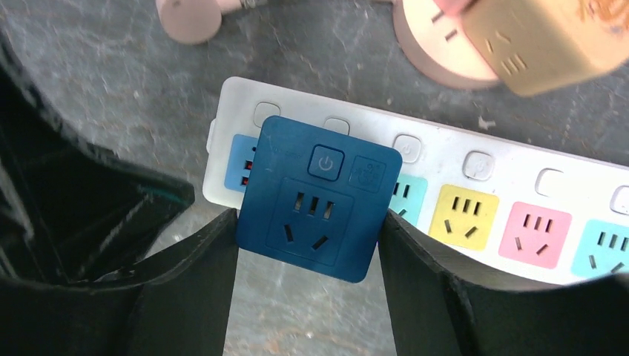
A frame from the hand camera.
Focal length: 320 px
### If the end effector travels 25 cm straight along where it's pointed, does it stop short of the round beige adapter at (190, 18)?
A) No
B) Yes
A

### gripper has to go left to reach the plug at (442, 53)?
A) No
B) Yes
A

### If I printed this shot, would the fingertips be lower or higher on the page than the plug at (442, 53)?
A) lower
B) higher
A

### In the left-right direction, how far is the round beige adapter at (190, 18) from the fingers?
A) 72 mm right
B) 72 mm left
B

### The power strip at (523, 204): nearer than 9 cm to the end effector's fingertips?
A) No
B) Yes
A

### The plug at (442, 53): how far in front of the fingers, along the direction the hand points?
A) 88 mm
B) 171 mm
A

